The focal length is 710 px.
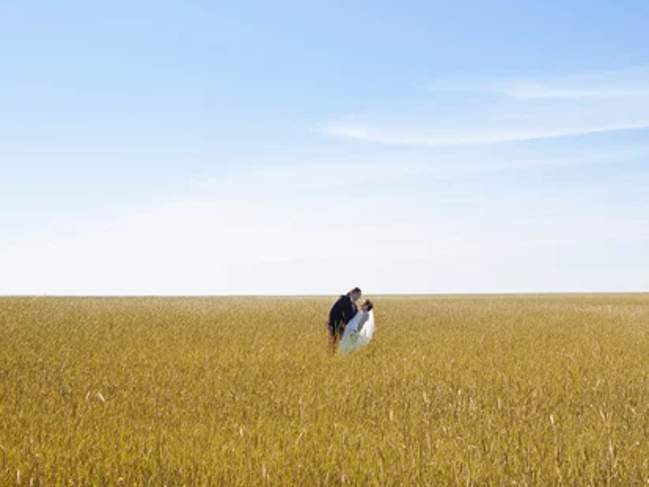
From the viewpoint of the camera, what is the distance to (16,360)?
36.5 ft

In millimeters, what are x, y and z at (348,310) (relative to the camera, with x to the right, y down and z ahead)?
(404, 1134, 12035)

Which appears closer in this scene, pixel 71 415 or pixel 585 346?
pixel 71 415

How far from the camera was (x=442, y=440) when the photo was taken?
227 inches

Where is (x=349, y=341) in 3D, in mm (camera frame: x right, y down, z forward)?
(428, 1656, 11964)

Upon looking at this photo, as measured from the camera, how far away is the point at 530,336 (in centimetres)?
1580

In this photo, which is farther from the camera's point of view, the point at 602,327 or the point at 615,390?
the point at 602,327

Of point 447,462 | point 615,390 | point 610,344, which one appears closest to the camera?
point 447,462

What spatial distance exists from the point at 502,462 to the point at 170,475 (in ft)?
7.81

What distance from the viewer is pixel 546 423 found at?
6.68 metres

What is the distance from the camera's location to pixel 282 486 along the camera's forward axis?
470 cm

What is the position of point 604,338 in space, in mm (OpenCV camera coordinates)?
(6280, 2139, 15769)

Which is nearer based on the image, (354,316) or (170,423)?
(170,423)

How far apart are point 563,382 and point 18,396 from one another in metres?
6.69

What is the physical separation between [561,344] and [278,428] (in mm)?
9393

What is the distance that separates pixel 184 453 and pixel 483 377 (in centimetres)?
517

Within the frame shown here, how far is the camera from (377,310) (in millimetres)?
30489

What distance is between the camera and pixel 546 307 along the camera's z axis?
34.3m

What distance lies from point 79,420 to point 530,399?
4766 mm

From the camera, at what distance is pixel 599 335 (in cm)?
1657

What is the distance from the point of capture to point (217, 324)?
18.9m

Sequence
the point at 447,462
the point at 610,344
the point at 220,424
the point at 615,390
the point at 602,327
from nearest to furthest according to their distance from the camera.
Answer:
the point at 447,462 → the point at 220,424 → the point at 615,390 → the point at 610,344 → the point at 602,327

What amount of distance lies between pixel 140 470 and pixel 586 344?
1120 centimetres
